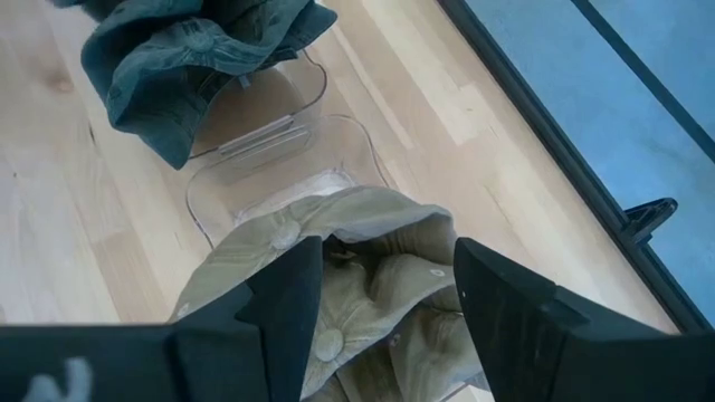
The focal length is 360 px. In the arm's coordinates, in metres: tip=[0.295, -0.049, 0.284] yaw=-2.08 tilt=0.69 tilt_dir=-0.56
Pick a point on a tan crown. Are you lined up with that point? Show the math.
Tan crown: pixel (369, 236)
Where the gripper would land if lowered straight down: (369, 293)
Error right in the image ≈ -0.001 m
Error up in the image ≈ 0.032 m
Image right, in the arm's axes = (cos(yaw), sin(yaw)) = (cos(-2.08), sin(-2.08)) = (-0.487, -0.873)
Image up, in the arm's axes = (-sin(yaw), cos(yaw)) = (0.873, -0.487)
Move = error right * image right + error up * image up = -0.001 * (-0.487, -0.873) + 0.032 * (0.873, -0.487) = (0.028, -0.015) m
Goal = tip + move = (0.295, -0.049) + (0.028, -0.015) = (0.323, -0.064) m
Length of the move = sqrt(0.028^2 + (-0.015)^2) = 0.032 m
Lined up (within 0.02 m)? 0.032 >= 0.02, so no
